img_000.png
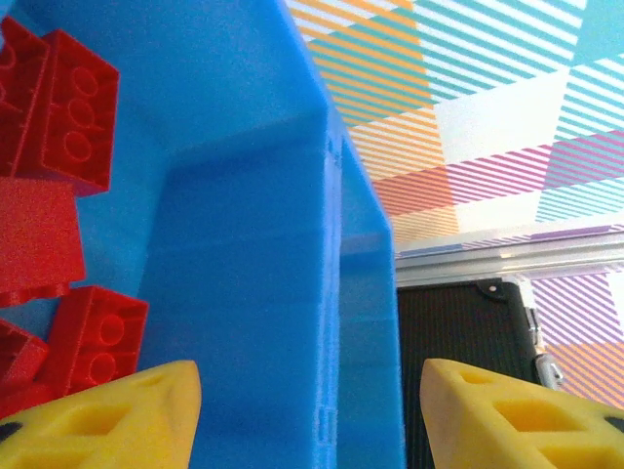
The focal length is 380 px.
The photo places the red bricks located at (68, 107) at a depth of 139 millimeters.
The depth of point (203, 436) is 160 millimeters.
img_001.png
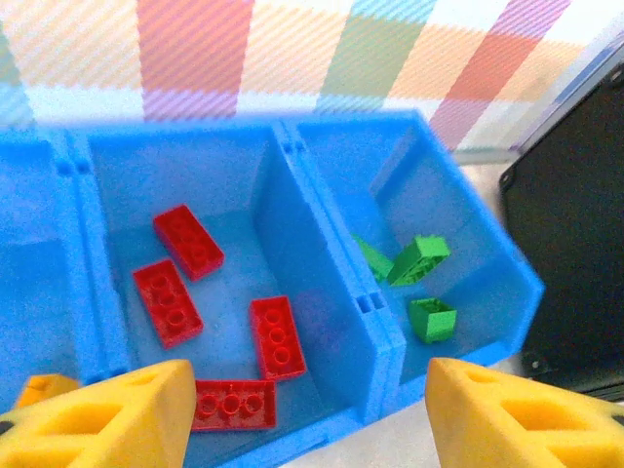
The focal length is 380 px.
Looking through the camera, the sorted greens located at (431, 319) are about 350 millimeters away.
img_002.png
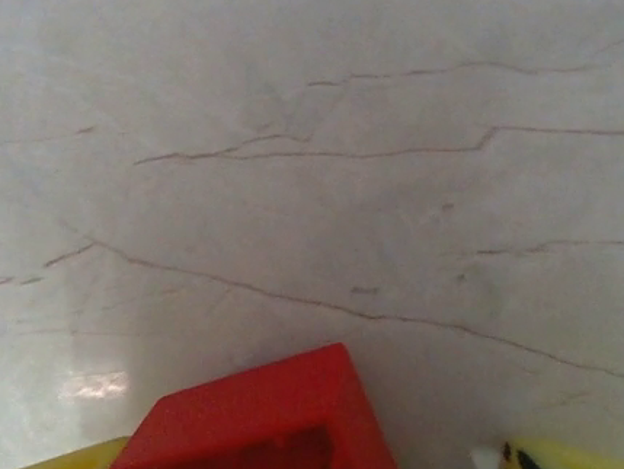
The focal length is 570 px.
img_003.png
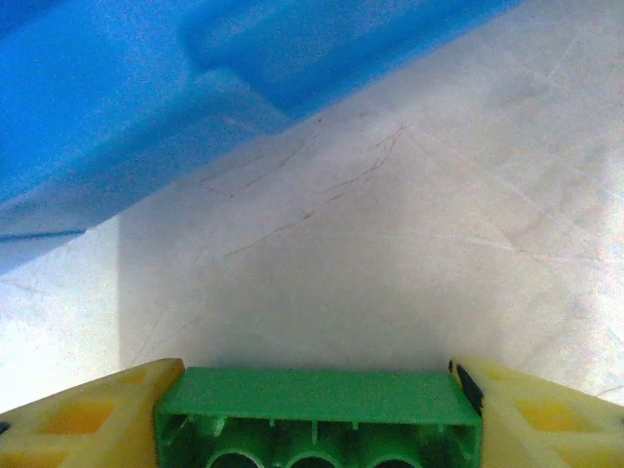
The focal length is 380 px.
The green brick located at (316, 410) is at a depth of 74 millimeters.
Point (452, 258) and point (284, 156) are 47 millimeters apart.
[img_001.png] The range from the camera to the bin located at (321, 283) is 277 millimeters.
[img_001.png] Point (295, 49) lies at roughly 352 millimeters from the camera.
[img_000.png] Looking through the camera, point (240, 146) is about 220 millimeters away.
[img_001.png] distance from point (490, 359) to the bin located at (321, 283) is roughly 161 millimeters
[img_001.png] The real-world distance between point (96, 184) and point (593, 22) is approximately 566 millimeters.
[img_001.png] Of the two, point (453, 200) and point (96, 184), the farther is point (453, 200).
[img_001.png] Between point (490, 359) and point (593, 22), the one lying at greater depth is point (593, 22).
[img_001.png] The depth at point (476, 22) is 394 millimeters.
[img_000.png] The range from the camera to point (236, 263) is 190 millimeters.
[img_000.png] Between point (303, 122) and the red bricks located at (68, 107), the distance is 113 millimeters.
